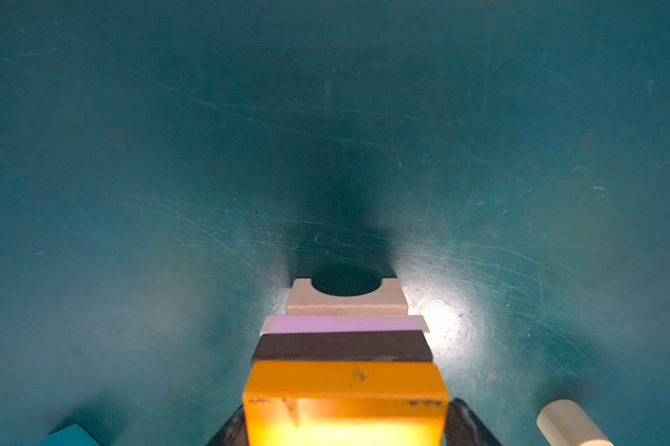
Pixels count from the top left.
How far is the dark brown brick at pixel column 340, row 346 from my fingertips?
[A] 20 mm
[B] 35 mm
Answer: A
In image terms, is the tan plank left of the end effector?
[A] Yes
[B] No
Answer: B
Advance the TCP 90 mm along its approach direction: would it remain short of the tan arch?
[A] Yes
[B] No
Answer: B
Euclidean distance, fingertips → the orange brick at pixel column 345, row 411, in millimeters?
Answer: 14 mm.
